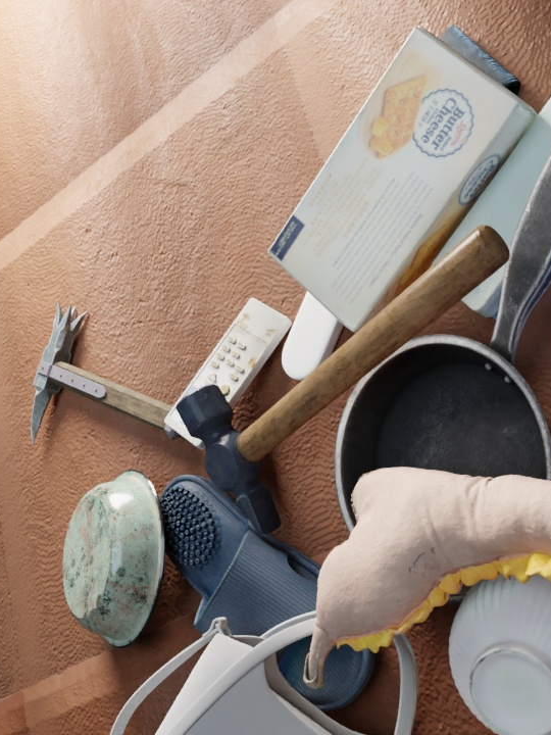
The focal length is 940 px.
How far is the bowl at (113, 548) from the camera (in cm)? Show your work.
Edges: (125, 471), (124, 646)
Actual size parallel to the image plane ~ 15.6 cm
Apparent size = sqrt((125 - 124)**2 + (646 - 471)**2) = 175 px
Depth = focal length * actual size / apparent size = 940 * 15.6 / 175 = 83.8 cm
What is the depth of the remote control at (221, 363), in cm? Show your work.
Edges: (273, 309), (181, 437)
Actual size parallel to the image plane ~ 13.8 cm
Apparent size = sqrt((273 - 181)**2 + (437 - 309)**2) = 158 px
Depth = focal length * actual size / apparent size = 940 * 13.8 / 158 = 82.1 cm
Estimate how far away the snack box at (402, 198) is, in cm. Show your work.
Edges: (477, 67), (315, 299)
Actual size parallel to the image plane ~ 21.5 cm
Apparent size = sqrt((477 - 315)**2 + (299 - 67)**2) = 283 px
Depth = focal length * actual size / apparent size = 940 * 21.5 / 283 = 71.4 cm
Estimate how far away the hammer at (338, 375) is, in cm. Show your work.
Edges: (491, 228), (244, 516)
Actual size parallel to the image plane ~ 27.7 cm
Apparent size = sqrt((491 - 244)**2 + (516 - 228)**2) = 379 px
Depth = focal length * actual size / apparent size = 940 * 27.7 / 379 = 68.7 cm
